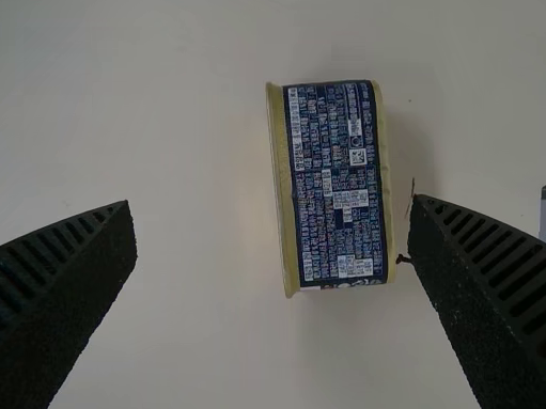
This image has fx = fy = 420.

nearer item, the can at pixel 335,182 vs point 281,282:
The can at pixel 335,182
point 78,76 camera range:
10.2 inches
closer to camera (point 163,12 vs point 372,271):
Point 372,271
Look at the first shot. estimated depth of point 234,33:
9.7 inches
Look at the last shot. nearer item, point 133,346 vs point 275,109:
Point 275,109
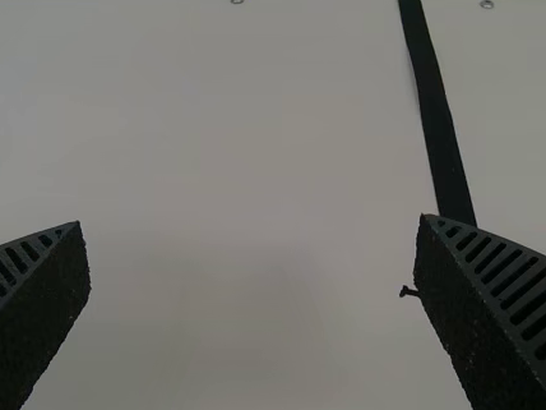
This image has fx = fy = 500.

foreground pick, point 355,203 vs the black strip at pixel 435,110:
Point 355,203
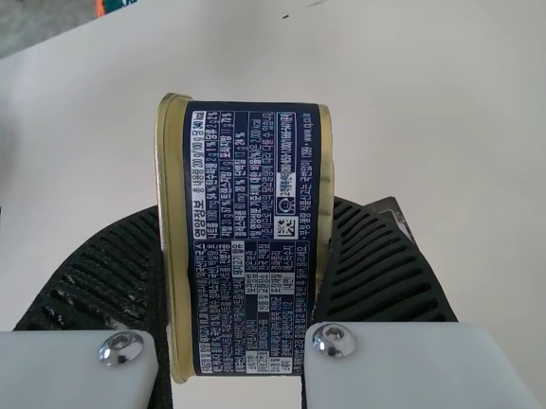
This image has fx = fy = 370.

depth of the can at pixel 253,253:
4.0 inches
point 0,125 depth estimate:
18.1 inches
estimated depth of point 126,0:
25.1 inches
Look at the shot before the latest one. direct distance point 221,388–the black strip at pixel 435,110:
11.1 inches
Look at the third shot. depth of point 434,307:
3.1 inches
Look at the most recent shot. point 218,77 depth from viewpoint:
15.6 inches
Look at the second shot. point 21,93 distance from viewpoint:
17.5 inches
